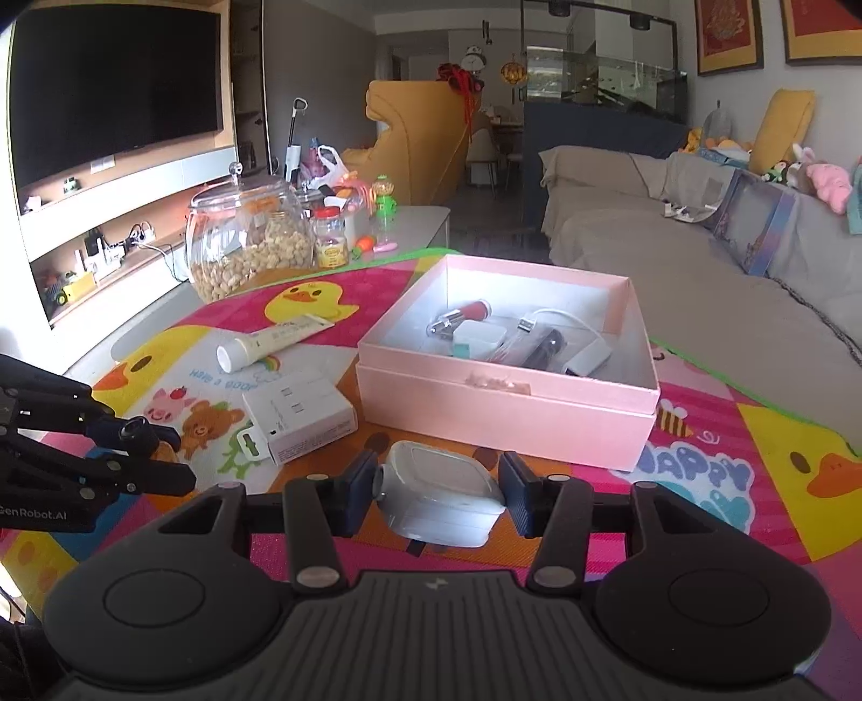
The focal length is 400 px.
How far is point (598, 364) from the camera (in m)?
0.33
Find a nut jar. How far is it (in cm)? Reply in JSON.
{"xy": [245, 246], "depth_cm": 68.5}
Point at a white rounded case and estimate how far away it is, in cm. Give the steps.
Position in the image: (439, 494)
Edge pixels: (381, 482), (501, 514)
Span in the image = √((501 - 381)² + (514 - 482)²) = 124 px
True span ≈ 3.9 cm
Distance from the camera = focal length · true span / span in the image = 400 · 3.9 / 124 = 12.6 cm
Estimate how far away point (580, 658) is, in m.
0.04
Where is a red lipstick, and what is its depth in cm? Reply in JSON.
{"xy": [465, 316], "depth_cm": 40.0}
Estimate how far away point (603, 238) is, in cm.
101.9
